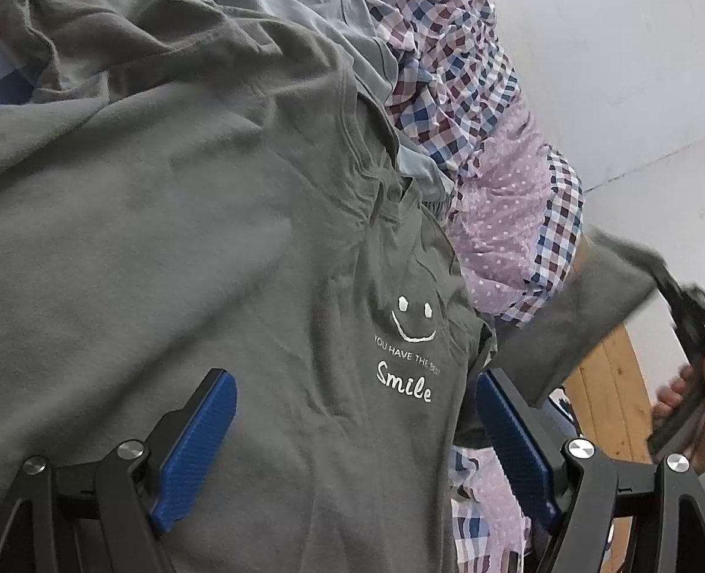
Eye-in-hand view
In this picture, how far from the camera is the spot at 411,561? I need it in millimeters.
About 185 mm
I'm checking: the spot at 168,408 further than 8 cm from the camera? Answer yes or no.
Yes
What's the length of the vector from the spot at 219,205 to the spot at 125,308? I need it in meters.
About 0.089 m
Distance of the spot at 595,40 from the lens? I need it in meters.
About 0.870 m
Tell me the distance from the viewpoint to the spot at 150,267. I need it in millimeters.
About 130 mm
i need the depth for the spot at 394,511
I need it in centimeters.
About 19.6 cm
